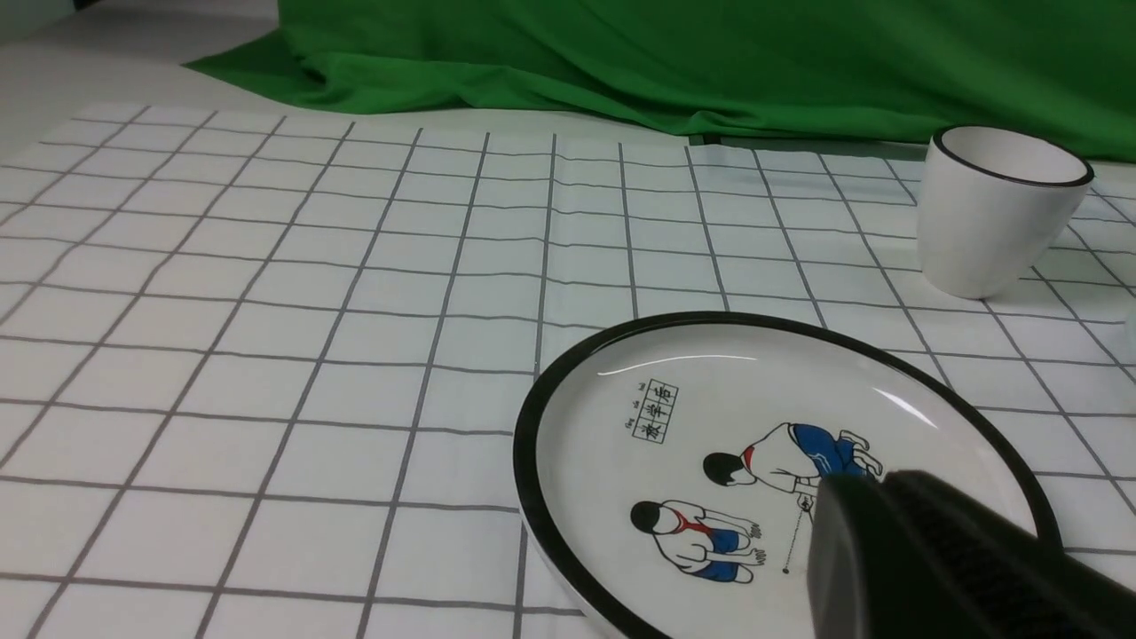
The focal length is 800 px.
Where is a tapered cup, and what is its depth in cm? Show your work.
Location: (985, 223)
Edge pixels: (983, 298), (1016, 132)
Span in pixels = sqrt((1016 - 983)^2 + (298 - 132)^2) = 169 px
Actual span: about 9.1 cm
Depth = focal length * actual span / span in pixels = 800 * 9.1 / 169 = 43.1 cm
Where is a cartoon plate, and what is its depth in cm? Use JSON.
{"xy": [603, 497], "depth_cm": 28.6}
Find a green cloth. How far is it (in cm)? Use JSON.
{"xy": [532, 62], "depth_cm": 60.7}
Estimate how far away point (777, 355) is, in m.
0.354
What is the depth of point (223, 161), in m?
0.497
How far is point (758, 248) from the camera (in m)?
0.461
